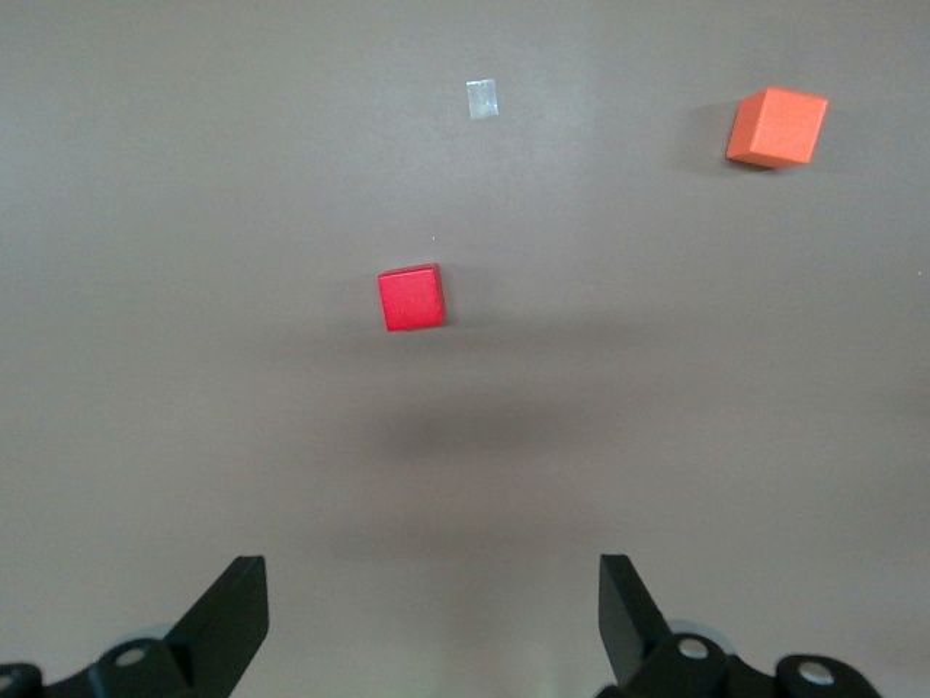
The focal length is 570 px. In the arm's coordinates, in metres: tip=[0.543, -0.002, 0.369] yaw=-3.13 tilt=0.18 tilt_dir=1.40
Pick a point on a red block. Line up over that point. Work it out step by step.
Red block: at (411, 298)
Spot straight below the gripper: (471, 313)
Offset right in the image ≈ -0.049 m
Offset up in the image ≈ 0.023 m
Image right, in the arm's axes = (cos(yaw), sin(yaw)) = (cos(-3.13), sin(-3.13)) = (-1.000, -0.012)
Image up, in the arm's axes = (-sin(yaw), cos(yaw)) = (0.012, -1.000)
Move = offset right · image right + offset up · image up = -0.049 · (-1.000, -0.012) + 0.023 · (0.012, -1.000) = (0.049, -0.022) m
New position = tip + move = (0.543, -0.002) + (0.049, -0.022) = (0.592, -0.024) m
Length of the move = √(0.049² + (-0.022)²) = 0.054 m
Lined up before the move (within 0.02 m)? 0.054 ≥ 0.02, so no
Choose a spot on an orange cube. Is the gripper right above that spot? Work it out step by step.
Orange cube: at (776, 125)
Spot straight below the gripper: (471, 313)
Offset right in the image ≈ 0.246 m
Offset up in the image ≈ 0.156 m
Image right, in the arm's axes = (cos(yaw), sin(yaw)) = (cos(-3.13), sin(-3.13)) = (-1.000, -0.012)
Image up, in the arm's axes = (-sin(yaw), cos(yaw)) = (0.012, -1.000)
Move = offset right · image right + offset up · image up = 0.246 · (-1.000, -0.012) + 0.156 · (0.012, -1.000) = (-0.244, -0.159) m
New position = tip + move = (0.543, -0.002) + (-0.244, -0.159) = (0.299, -0.161) m
Length of the move = √((-0.244)² + (-0.159)²) = 0.291 m
Lined up (within 0.02 m)? 0.291 ≥ 0.02, so no
